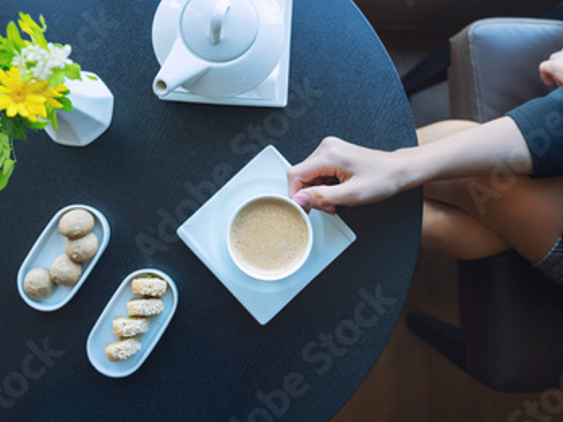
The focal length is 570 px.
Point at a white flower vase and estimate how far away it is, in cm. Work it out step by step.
Pixel: (84, 112)
Opposite edges: (67, 144), (101, 80)
Size in the image = √((101 - 67)² + (144 - 80)²) = 72 px
Physical size ≈ 8.5 cm
Distance = focal length · physical size / size in the image = 570 · 8.5 / 72 = 67.3 cm
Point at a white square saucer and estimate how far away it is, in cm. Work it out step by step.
Pixel: (217, 230)
Opposite edges: (219, 191), (303, 288)
Size in the image = √((303 - 219)² + (288 - 191)²) = 128 px
Physical size ≈ 15.4 cm
Distance = focal length · physical size / size in the image = 570 · 15.4 / 128 = 68.6 cm
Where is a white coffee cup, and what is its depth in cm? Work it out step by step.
Pixel: (269, 236)
Opposite edges: (248, 275), (290, 199)
Size in the image = √((290 - 248)² + (275 - 199)²) = 87 px
Physical size ≈ 10.2 cm
Distance = focal length · physical size / size in the image = 570 · 10.2 / 87 = 66.8 cm
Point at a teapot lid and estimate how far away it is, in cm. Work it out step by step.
Pixel: (219, 25)
Opposite edges: (182, 33), (258, 16)
Size in the image = √((258 - 182)² + (33 - 16)²) = 78 px
Physical size ≈ 7.7 cm
Distance = focal length · physical size / size in the image = 570 · 7.7 / 78 = 56.3 cm
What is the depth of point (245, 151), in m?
0.700
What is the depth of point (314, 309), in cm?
68.3
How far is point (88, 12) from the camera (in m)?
0.711
